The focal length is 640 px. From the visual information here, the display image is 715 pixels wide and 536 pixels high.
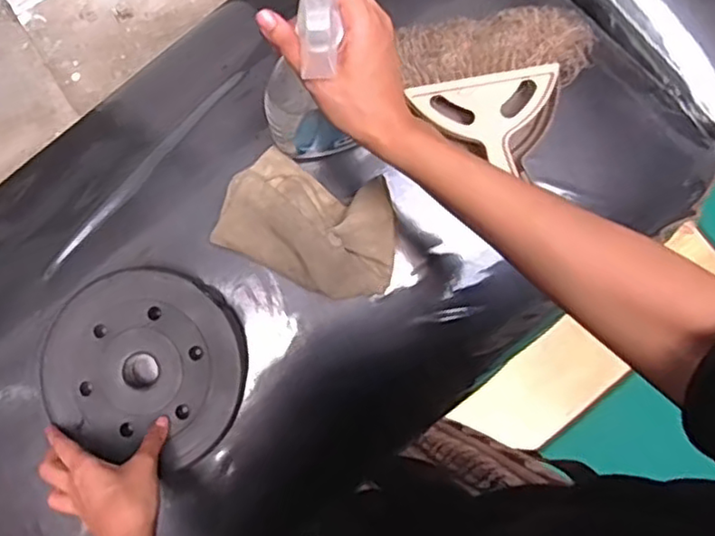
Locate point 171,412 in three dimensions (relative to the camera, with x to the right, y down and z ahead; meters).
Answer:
(-0.155, 0.120, 0.530)

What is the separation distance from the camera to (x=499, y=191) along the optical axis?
0.39 m

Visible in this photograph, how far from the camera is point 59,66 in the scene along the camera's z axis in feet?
3.76

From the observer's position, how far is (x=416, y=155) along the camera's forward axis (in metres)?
0.41

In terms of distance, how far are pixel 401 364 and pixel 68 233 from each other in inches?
13.15

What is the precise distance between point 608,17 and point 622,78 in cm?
8.3

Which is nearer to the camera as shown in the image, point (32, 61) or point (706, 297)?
point (706, 297)

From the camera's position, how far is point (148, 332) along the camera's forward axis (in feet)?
1.76

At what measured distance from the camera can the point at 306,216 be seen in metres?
0.52

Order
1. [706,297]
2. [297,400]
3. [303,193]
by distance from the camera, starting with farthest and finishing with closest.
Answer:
[297,400]
[303,193]
[706,297]

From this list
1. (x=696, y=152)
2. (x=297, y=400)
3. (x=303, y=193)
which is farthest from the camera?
(x=696, y=152)

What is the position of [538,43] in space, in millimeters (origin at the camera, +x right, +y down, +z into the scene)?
(152, -193, 563)

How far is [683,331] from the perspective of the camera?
1.161 feet

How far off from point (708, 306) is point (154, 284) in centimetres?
38.9

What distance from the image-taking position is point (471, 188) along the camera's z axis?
0.40m

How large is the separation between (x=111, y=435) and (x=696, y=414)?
414 mm

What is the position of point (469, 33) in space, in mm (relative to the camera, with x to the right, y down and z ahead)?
(95, -203, 561)

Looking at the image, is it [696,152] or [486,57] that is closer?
[486,57]

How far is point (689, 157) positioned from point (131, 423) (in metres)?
0.56

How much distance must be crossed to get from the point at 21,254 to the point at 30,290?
34mm

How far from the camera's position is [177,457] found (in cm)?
53.6

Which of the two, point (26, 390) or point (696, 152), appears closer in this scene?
point (26, 390)

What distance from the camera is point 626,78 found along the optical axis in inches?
25.69
